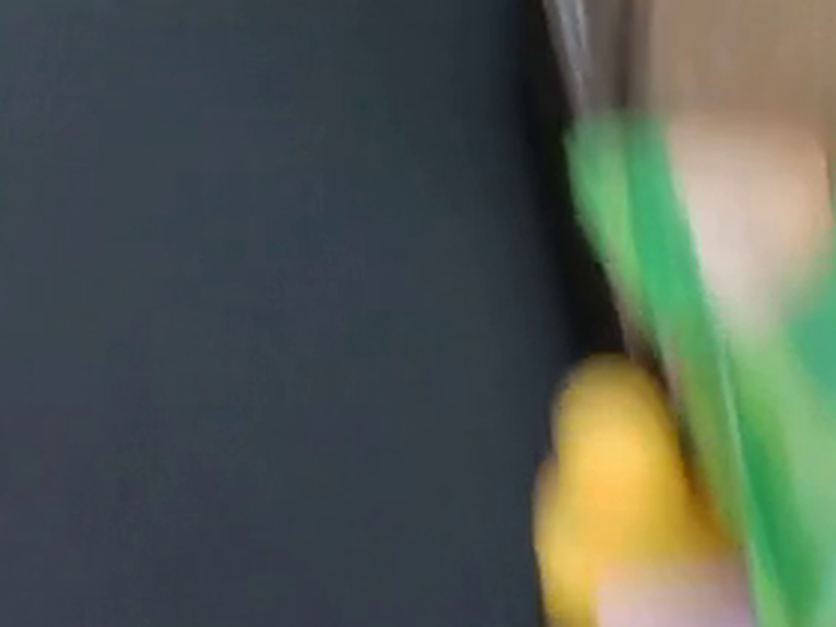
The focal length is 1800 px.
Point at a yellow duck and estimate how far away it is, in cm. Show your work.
Pixel: (613, 503)
Endpoints: (535, 547), (687, 479)
Span in the image = sqrt((687 - 535)^2 + (547 - 479)^2) = 167 px
True span ≈ 4.0 cm
Depth = focal length * true span / span in the image = 1800 * 4.0 / 167 = 43.1 cm
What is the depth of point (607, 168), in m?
0.42
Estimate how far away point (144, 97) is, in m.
0.59
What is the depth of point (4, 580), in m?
0.44
